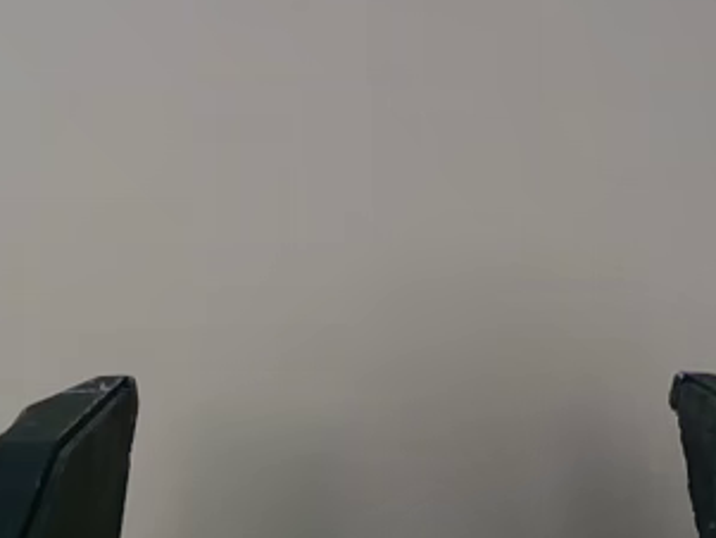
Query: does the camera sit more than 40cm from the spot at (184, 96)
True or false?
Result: false
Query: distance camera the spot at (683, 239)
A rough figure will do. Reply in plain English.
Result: The spot at (683, 239) sits about 23cm away.
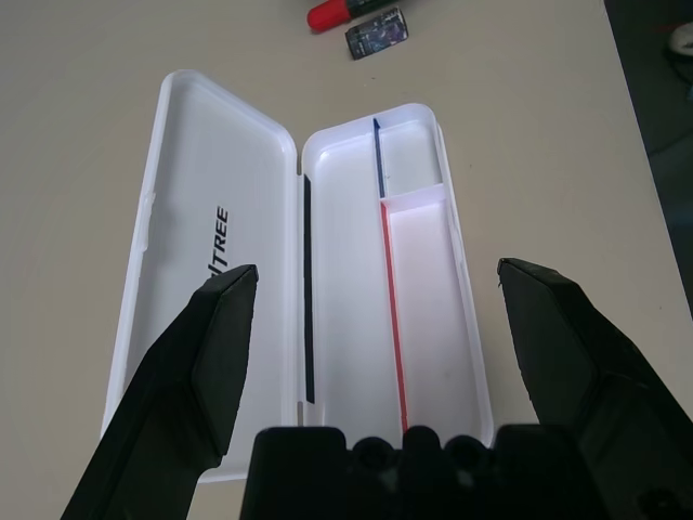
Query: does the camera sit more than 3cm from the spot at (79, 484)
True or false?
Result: true
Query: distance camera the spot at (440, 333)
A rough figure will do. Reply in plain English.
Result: The spot at (440, 333) sits about 21cm away.
